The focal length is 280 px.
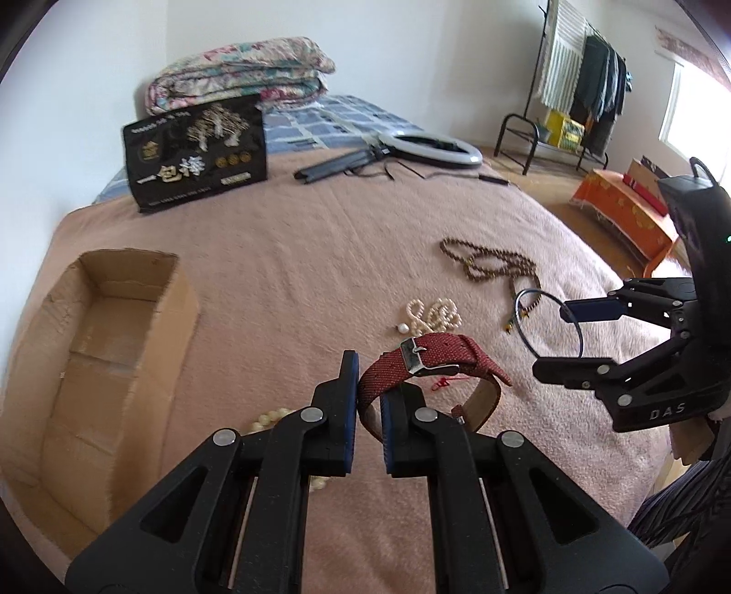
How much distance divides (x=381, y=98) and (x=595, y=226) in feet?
4.916

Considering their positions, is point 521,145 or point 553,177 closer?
point 553,177

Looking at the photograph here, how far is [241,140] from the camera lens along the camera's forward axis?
1.189 ft

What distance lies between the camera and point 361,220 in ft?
1.165

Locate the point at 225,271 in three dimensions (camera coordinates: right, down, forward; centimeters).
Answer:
(-14.9, -1.9, 27.2)

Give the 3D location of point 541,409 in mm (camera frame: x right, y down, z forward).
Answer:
(150, 104, 193)

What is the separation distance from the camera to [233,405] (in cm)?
17.8

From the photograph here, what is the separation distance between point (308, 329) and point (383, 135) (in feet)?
1.745

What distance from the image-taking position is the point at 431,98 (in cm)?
150.1

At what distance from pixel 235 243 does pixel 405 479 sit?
0.295 metres

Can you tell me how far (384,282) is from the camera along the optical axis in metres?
0.281

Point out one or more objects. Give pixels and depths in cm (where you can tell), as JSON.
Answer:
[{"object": "orange box", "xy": [626, 210]}, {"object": "red woven watch strap", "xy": [434, 361], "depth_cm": 9.6}, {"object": "open cardboard box", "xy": [105, 347]}, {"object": "bangle", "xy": [580, 334]}, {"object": "black printed box", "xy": [197, 153], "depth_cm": 33.4}, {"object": "folded tripod", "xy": [439, 146]}]

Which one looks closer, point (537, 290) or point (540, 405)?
point (540, 405)

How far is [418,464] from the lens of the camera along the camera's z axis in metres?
0.064

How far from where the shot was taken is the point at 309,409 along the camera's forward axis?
0.264ft

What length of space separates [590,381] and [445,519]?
5.36 inches

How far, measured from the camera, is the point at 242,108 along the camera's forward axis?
13.20 inches
